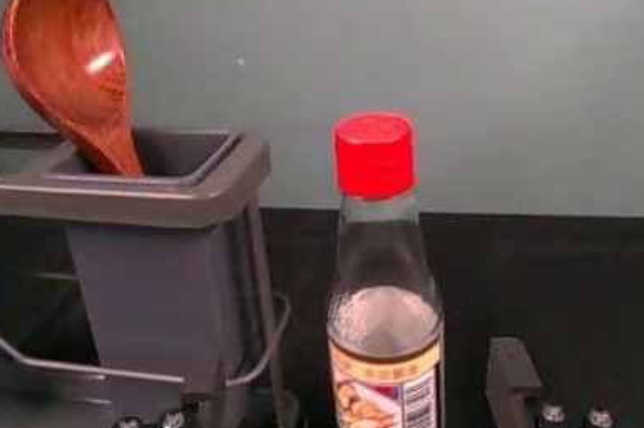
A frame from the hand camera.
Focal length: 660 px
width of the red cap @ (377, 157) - 2.9 cm
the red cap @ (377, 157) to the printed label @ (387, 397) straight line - 9.5 cm
